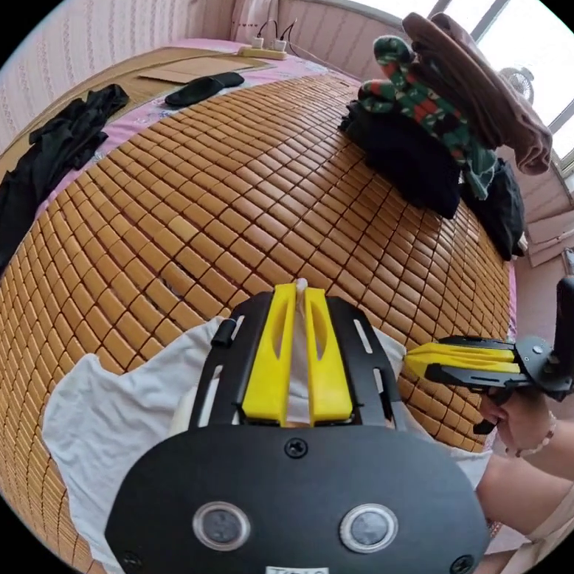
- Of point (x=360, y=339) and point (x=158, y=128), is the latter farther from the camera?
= Yes
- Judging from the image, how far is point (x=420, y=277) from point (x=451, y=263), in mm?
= 112
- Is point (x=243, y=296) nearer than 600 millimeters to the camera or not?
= Yes
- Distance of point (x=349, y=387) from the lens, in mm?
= 66
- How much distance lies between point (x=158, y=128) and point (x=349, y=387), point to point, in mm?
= 532
